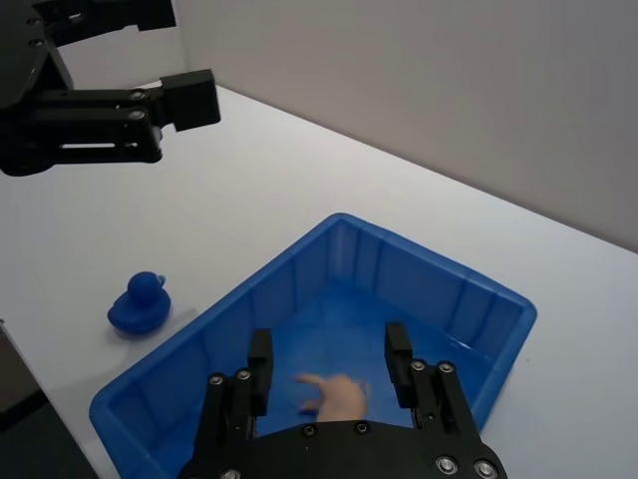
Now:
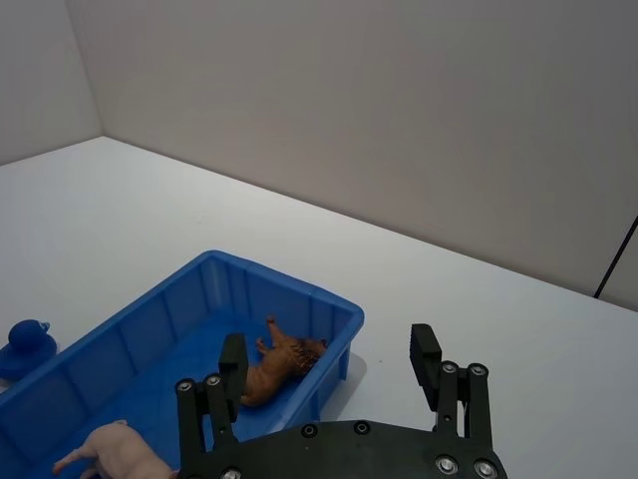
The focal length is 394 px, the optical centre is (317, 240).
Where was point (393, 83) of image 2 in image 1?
[564, 26]
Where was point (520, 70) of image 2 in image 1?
out of view
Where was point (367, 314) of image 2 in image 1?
hidden
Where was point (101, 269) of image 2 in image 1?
[202, 219]
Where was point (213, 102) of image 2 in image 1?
[319, 41]
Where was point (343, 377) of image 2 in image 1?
[488, 374]
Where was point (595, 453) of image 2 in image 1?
out of view
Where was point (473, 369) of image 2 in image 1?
on the gripper
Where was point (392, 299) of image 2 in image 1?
[530, 287]
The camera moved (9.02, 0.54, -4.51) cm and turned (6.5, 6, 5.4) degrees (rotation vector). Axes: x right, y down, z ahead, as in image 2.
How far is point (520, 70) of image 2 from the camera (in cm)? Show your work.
Match in image 1: out of view, so can't triangulate
Depth by eye ≈ 38.8 cm
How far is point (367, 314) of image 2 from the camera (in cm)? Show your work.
Match in image 1: hidden, so can't triangulate
Depth by eye ≈ 42.4 cm
